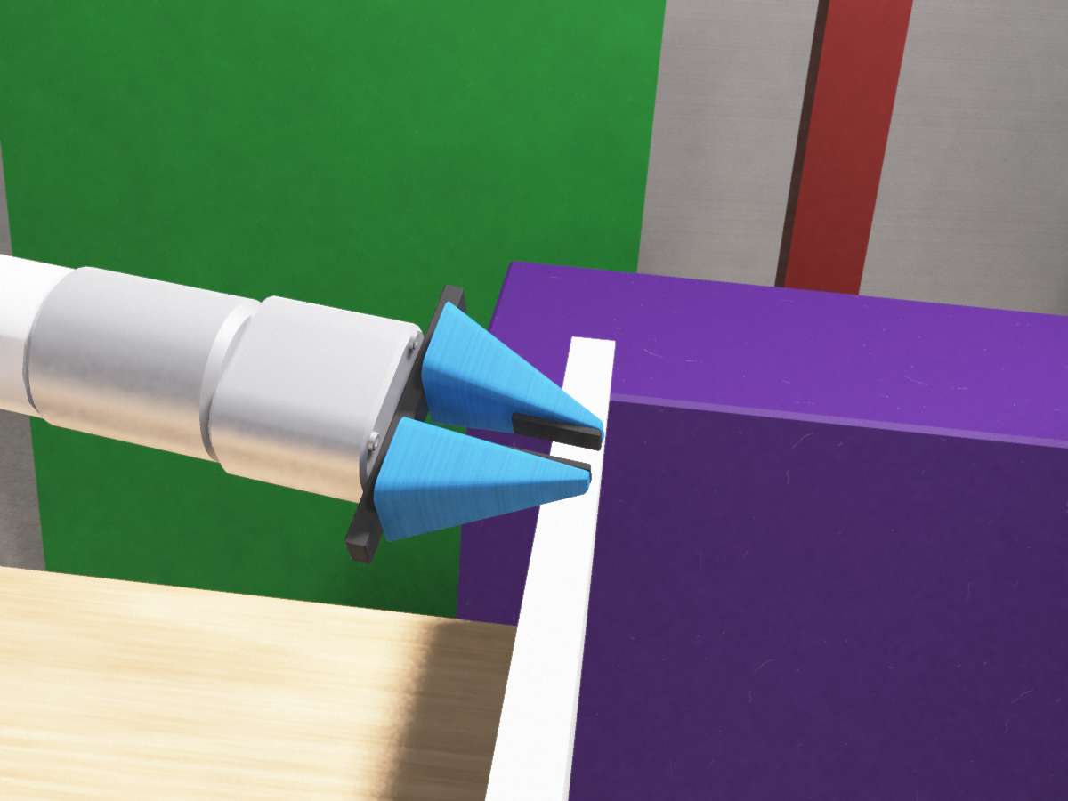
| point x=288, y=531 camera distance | 1.57 m. |
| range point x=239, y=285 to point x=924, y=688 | 0.79 m. |
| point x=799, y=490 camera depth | 1.02 m. |
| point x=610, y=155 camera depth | 1.34 m. |
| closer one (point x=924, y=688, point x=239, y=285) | Point x=924, y=688. |
